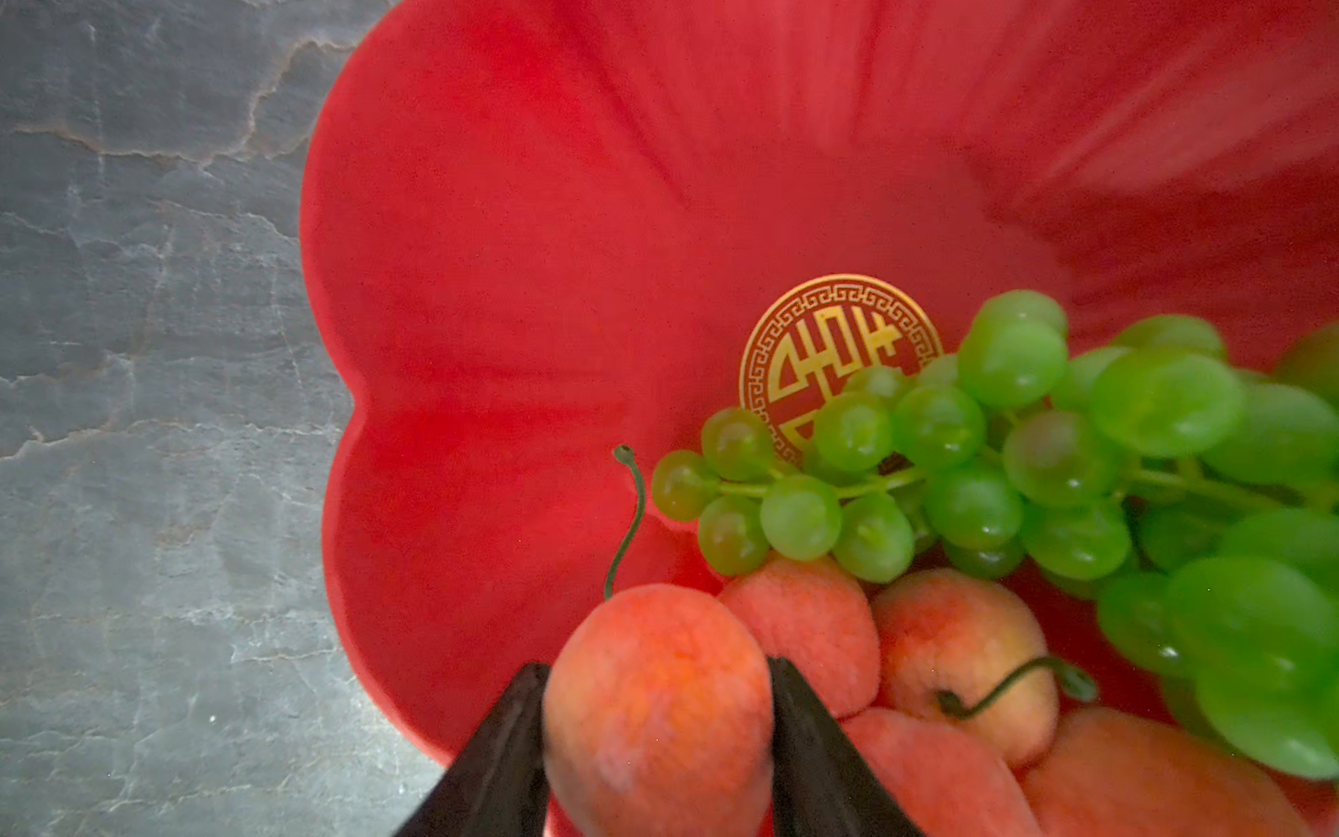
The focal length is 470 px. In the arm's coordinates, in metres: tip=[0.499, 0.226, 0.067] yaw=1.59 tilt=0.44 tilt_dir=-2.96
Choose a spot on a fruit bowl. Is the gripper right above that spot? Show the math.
Fruit bowl: at (542, 217)
Going straight down, the gripper lands at: (649, 684)
Offset right in the picture ≈ -0.029 m
Offset up in the picture ≈ 0.098 m
Picture right, in the arm's axes = (cos(yaw), sin(yaw)) = (cos(1.59), sin(1.59)) = (-0.019, 1.000)
Picture up, in the arm's axes = (-sin(yaw), cos(yaw)) = (-1.000, -0.019)
Move = offset right × picture right + offset up × picture up = -0.029 × (-0.019, 1.000) + 0.098 × (-1.000, -0.019) = (-0.097, -0.031) m
Goal = tip + move = (0.499, 0.226) + (-0.097, -0.031) = (0.402, 0.195) m
Distance to move = √((-0.097)² + (-0.031)²) = 0.102 m
Lined up (within 0.02 m)? 0.102 ≥ 0.02, so no
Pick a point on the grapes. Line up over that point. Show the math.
Grapes: at (1015, 448)
Going straight down, the gripper lands at: (649, 684)
Offset right in the picture ≈ 0.076 m
Offset up in the picture ≈ 0.044 m
Picture right, in the arm's axes = (cos(yaw), sin(yaw)) = (cos(1.59), sin(1.59)) = (-0.019, 1.000)
Picture up, in the arm's axes = (-sin(yaw), cos(yaw)) = (-1.000, -0.019)
Move = offset right × picture right + offset up × picture up = 0.076 × (-0.019, 1.000) + 0.044 × (-1.000, -0.019) = (-0.045, 0.075) m
Goal = tip + move = (0.499, 0.226) + (-0.045, 0.075) = (0.454, 0.301) m
Distance to move = √((-0.045)² + 0.075²) = 0.087 m
Lined up to begin with (within 0.02 m)? 0.087 ≥ 0.02, so no
